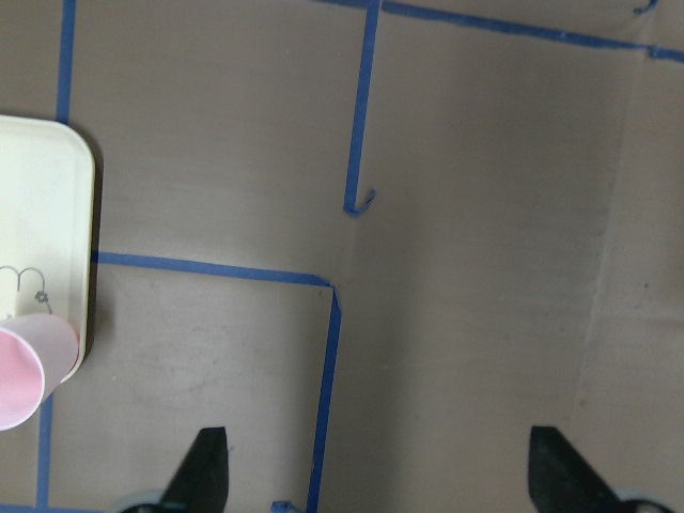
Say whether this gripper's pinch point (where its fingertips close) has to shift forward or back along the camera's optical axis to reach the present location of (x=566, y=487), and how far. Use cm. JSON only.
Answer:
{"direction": "back", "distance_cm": 3.8}

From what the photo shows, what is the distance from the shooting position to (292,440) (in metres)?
0.45

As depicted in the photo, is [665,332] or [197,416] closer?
[197,416]

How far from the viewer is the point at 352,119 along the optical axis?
1.382ft

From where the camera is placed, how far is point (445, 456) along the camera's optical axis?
1.536 feet

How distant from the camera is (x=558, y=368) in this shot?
0.47 m

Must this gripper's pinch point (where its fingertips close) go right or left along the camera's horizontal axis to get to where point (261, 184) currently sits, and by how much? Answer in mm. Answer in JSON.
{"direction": "left", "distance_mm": 83}

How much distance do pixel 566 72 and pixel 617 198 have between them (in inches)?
4.82

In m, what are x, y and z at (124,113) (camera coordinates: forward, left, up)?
(0.405, 0.180, 0.118)

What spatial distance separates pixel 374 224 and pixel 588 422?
0.932ft

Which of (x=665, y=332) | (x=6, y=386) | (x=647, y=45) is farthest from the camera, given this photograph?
(x=665, y=332)

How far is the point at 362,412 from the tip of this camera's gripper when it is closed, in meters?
0.31

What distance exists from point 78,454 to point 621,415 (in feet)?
1.66

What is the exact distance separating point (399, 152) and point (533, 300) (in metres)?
0.18

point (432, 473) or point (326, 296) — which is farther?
point (432, 473)

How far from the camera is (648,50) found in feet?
1.44

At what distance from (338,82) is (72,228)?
0.25 metres

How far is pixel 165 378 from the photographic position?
435mm

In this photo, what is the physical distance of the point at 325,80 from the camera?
41.6cm

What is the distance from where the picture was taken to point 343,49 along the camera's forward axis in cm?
41.4

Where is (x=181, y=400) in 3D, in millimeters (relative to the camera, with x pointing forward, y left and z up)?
(439, 145, -125)

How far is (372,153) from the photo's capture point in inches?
16.79

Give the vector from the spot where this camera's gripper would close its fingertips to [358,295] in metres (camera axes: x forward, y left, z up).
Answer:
(0.281, 0.000, 0.025)

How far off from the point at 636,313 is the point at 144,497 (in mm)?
485

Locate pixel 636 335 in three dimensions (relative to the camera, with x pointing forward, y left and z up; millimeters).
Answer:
(470, -277, -73)

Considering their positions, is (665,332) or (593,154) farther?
(665,332)

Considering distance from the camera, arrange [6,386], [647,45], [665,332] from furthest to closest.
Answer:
[665,332]
[647,45]
[6,386]
